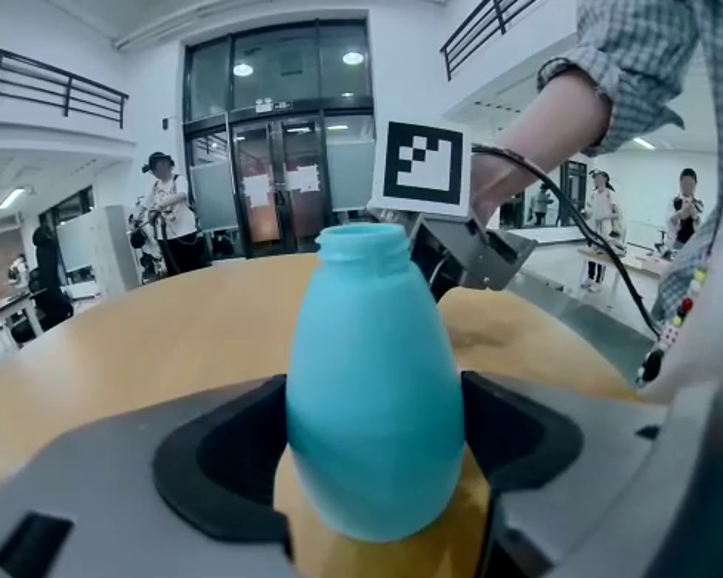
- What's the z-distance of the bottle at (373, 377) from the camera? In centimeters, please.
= 7.2
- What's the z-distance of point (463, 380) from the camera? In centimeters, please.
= 9.5
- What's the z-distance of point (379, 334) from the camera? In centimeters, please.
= 7.2
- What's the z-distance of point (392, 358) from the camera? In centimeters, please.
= 7.2
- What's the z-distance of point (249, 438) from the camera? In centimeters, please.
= 7.0
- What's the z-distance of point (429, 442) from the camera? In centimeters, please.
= 7.5
